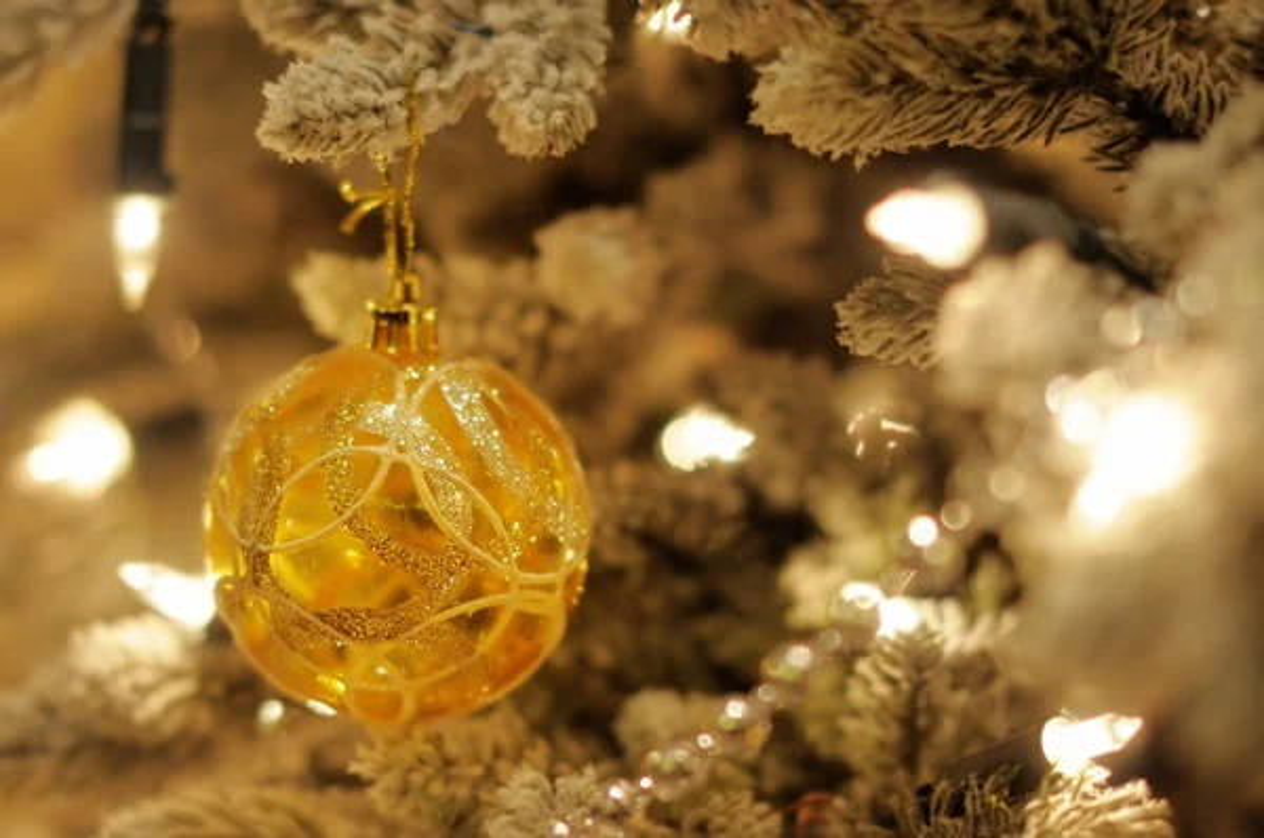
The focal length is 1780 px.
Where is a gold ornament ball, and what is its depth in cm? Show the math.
Position in the image: (397, 529)
Opposite edges: (384, 723), (413, 306)
Size in pixels = √((413 − 384)² + (723 − 306)²) = 418 px
Real size ≈ 8.8 cm
Depth = focal length × real size / size in pixels = 1780 × 8.8 / 418 = 37.5 cm
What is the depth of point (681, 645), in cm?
45.4
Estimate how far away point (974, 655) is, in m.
0.385
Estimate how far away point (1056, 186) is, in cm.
40.3
